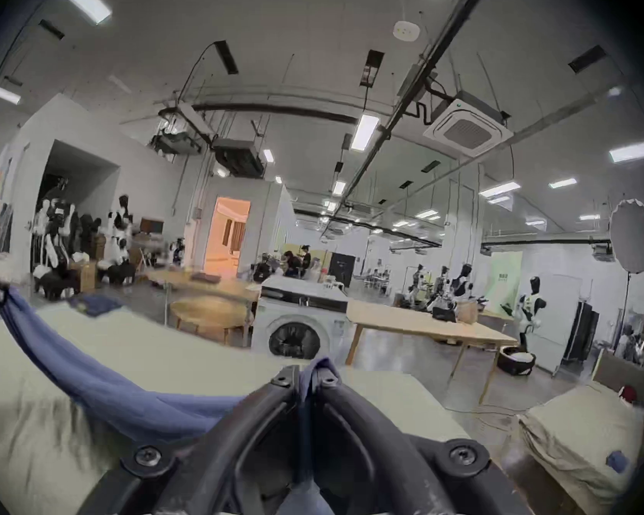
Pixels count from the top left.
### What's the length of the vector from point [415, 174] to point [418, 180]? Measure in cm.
Around 51.7 cm, point to point.

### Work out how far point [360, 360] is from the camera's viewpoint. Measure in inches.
Approximately 98.1 in.

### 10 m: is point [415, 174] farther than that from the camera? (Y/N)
N

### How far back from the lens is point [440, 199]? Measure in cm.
I'd say 737.5 cm.

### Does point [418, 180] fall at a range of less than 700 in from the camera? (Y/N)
Y

